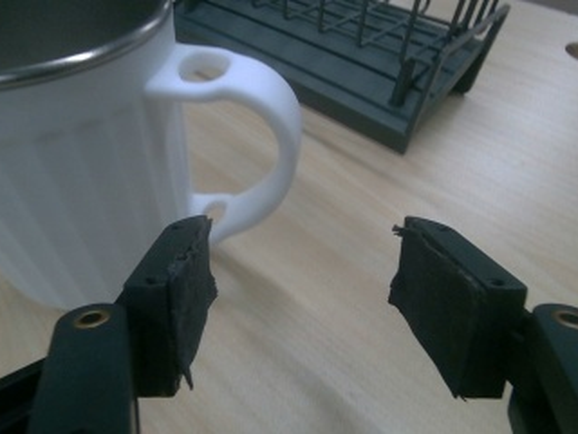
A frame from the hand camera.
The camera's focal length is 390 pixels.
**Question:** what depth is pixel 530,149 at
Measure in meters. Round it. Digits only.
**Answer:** 0.25

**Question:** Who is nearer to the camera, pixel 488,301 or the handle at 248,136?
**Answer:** pixel 488,301

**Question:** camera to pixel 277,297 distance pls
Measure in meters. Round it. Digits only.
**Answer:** 0.17

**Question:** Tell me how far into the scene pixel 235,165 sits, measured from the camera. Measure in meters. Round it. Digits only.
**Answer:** 0.22

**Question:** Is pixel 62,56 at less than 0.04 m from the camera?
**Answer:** No

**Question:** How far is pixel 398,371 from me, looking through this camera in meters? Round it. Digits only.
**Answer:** 0.15

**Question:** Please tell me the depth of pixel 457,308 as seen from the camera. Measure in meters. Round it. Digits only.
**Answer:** 0.08

